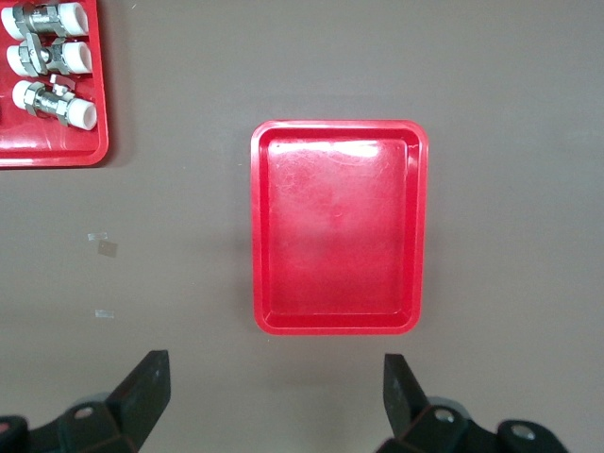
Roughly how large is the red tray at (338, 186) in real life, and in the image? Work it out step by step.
Real size ≈ 32.6 cm
Edges: (339, 121), (339, 333)
Size in the image = 333 - 121 = 212 px
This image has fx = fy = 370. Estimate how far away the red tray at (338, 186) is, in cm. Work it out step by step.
Distance = focal length * real size / size in the image = 370 * 32.6 / 212 = 56.9 cm
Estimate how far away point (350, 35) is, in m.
0.543
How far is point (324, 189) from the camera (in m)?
0.574
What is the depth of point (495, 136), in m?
0.565
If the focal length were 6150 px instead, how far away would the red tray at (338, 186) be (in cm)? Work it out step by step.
Distance = focal length * real size / size in the image = 6150 * 32.6 / 212 = 945.7 cm
